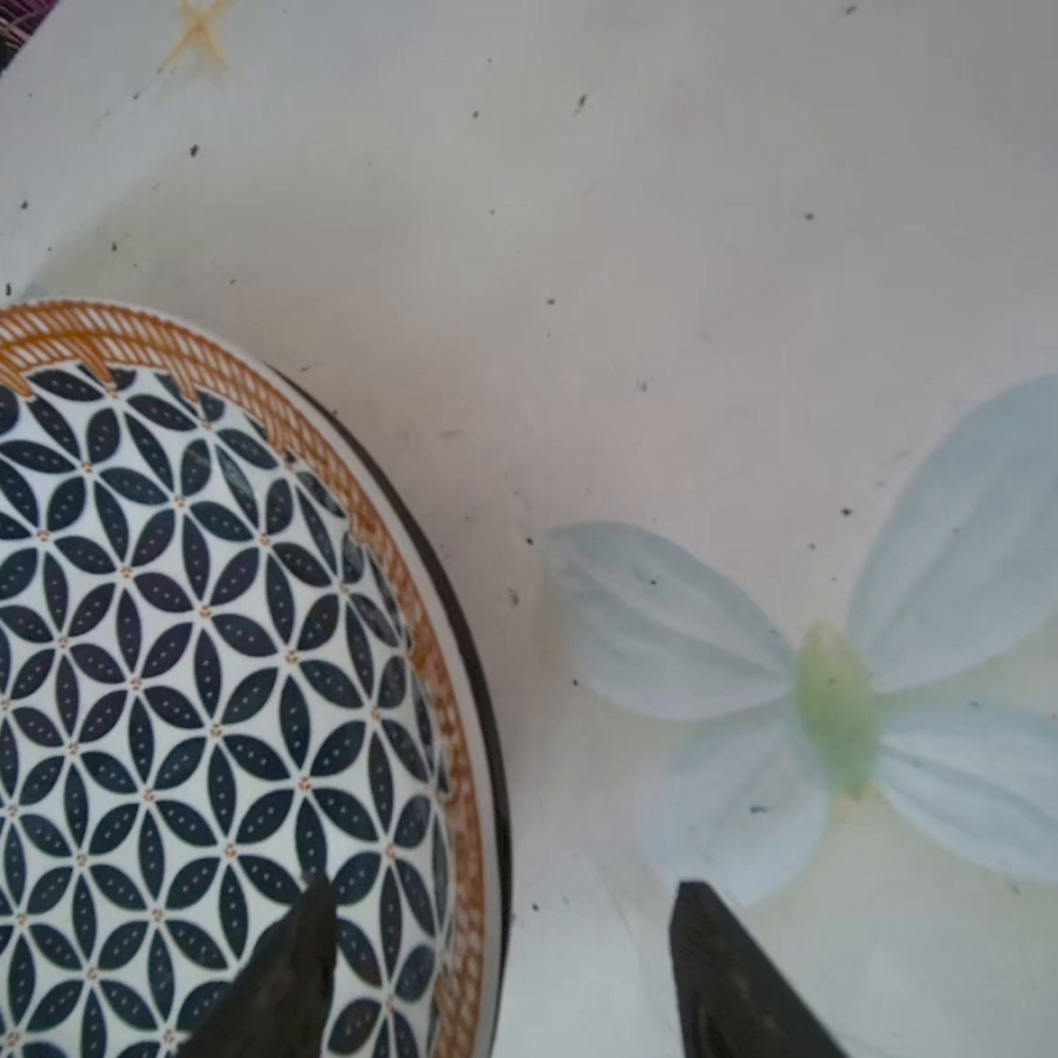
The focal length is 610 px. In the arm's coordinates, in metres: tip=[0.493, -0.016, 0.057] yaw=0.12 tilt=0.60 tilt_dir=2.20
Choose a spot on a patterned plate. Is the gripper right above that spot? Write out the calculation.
Patterned plate: at (104, 692)
Where the gripper would land: (497, 919)
Gap right in the picture ≈ -0.115 m
Gap up in the picture ≈ 0.025 m
Picture right, in the arm's axes = (cos(yaw), sin(yaw)) = (cos(0.12), sin(0.12)) = (0.993, 0.120)
Picture up, in the arm's axes = (-sin(yaw), cos(yaw)) = (-0.120, 0.993)
Move = gap right × picture right + gap up × picture up = -0.115 × (0.993, 0.120) + 0.025 × (-0.120, 0.993) = (-0.117, 0.011) m
New position = tip + move = (0.493, -0.016) + (-0.117, 0.011) = (0.376, -0.005) m
Distance to move = √((-0.117)² + 0.011²) = 0.118 m
Lined up (within 0.02 m)? 0.118 ≥ 0.02, so no
